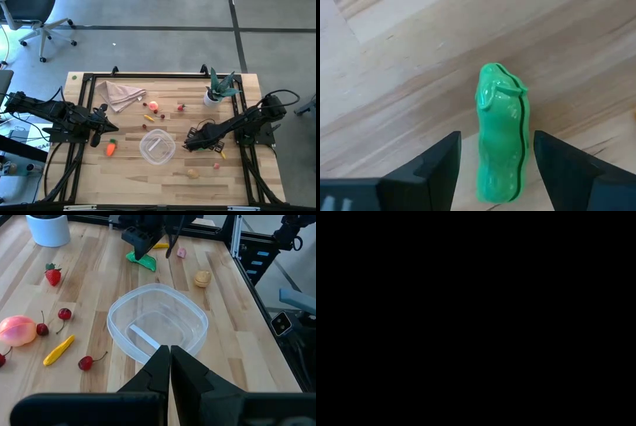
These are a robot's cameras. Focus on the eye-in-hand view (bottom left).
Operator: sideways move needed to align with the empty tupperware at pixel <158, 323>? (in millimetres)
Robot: 5mm left
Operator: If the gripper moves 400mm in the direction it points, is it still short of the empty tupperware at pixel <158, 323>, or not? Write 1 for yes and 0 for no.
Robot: 0
